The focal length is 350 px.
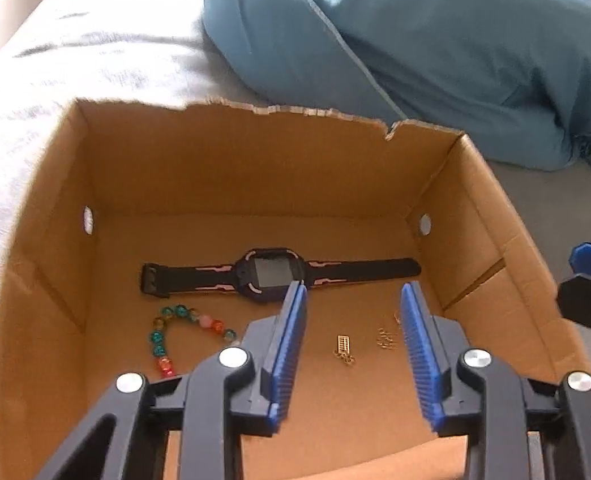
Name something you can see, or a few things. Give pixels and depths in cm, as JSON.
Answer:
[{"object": "cardboard box", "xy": [257, 163], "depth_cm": 24.8}, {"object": "watch", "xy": [273, 274], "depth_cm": 25.4}]

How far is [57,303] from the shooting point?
6.34 inches

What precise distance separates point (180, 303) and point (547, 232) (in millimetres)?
428

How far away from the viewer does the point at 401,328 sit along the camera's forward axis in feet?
0.871

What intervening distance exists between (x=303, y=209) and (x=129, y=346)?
0.180 meters

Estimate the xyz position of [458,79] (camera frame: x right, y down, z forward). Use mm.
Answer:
(179, -180, 330)

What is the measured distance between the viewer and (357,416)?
218 mm

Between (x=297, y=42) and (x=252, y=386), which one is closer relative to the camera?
(x=252, y=386)

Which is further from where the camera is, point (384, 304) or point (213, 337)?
point (384, 304)

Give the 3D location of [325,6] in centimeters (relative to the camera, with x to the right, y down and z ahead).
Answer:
(2.5, -26.1, 32.8)

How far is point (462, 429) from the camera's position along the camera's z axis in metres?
0.064

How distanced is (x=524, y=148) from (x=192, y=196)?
1.411 feet

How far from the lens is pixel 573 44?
270 mm

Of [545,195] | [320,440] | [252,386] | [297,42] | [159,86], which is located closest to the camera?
[252,386]

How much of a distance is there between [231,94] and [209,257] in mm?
230

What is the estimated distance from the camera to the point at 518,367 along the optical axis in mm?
195

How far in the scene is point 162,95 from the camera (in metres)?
0.366

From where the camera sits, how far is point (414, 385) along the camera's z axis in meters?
0.238
